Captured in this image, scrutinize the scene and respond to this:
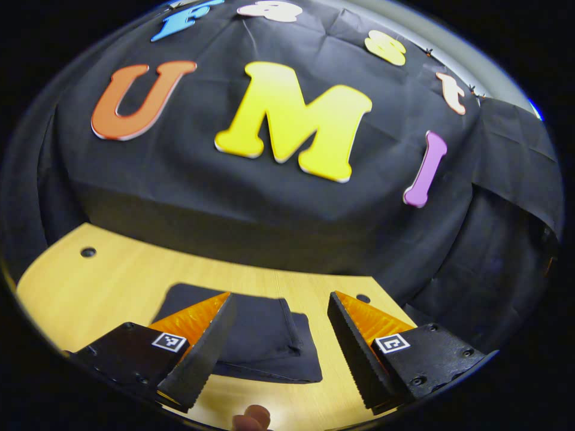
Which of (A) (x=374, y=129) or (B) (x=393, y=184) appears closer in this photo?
(A) (x=374, y=129)

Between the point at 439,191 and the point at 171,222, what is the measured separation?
84.3 centimetres

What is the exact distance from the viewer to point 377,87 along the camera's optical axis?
0.345 metres

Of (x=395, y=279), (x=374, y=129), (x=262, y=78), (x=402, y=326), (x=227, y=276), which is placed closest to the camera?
(x=402, y=326)

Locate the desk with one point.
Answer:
[104, 281]

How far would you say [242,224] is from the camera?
0.438 m

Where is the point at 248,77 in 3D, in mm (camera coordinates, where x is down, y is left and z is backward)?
(-337, 85, -304)

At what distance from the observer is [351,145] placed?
40.0cm

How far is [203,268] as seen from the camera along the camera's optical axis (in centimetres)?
45.5

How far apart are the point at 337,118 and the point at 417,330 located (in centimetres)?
44.0

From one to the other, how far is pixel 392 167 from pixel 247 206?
393 millimetres

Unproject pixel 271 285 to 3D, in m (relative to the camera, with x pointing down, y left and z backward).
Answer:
(0.214, 0.044, -0.480)

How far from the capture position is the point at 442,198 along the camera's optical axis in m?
0.539

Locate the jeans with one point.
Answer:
(259, 341)

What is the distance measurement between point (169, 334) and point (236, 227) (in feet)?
1.256

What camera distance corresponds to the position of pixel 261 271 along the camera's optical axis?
0.522 metres

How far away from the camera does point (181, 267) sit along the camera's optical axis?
0.435 metres

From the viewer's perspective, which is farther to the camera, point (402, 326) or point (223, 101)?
point (223, 101)

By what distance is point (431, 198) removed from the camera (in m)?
0.522
